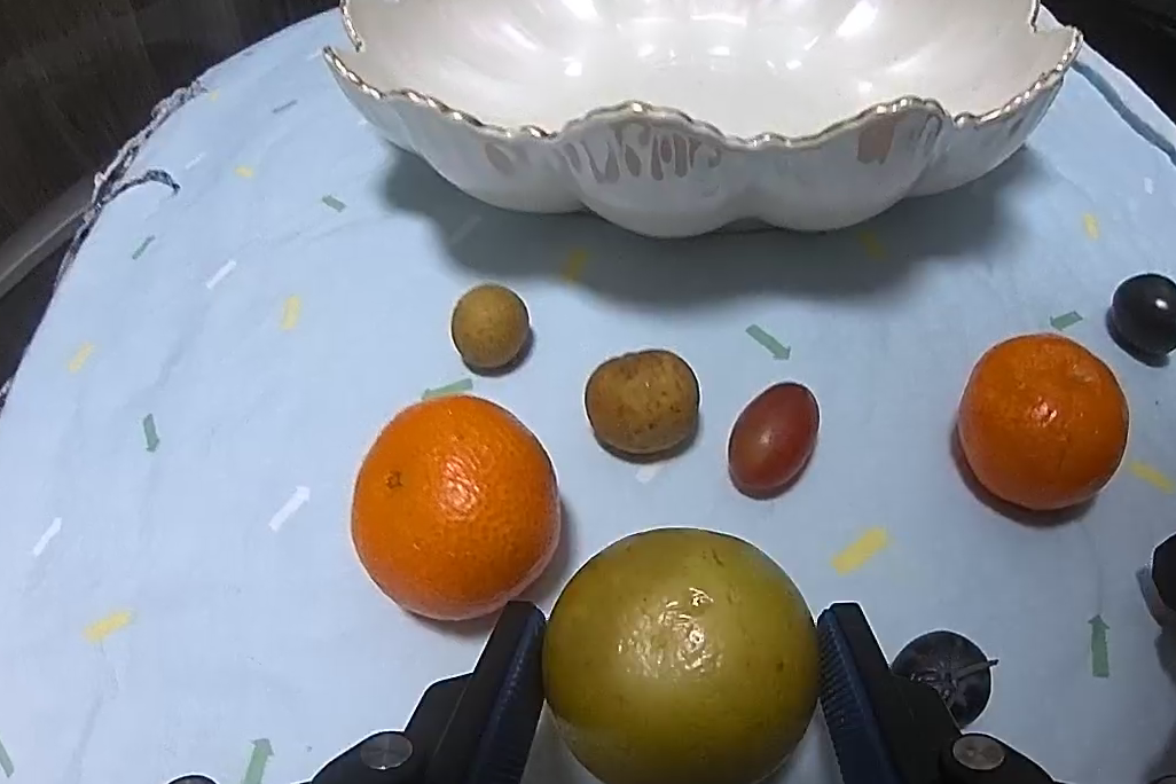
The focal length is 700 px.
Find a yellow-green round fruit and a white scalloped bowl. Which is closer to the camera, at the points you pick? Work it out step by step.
Yellow-green round fruit: pixel (679, 645), depth ~ 9.8 cm
White scalloped bowl: pixel (691, 71), depth ~ 28.9 cm
Compare the depths: 9.8 < 28.9
Closer to the camera: yellow-green round fruit
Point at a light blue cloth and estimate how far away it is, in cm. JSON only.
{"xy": [157, 589], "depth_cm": 14.9}
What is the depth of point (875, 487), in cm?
16.8
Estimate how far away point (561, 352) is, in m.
0.196
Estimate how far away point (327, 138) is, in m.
0.275
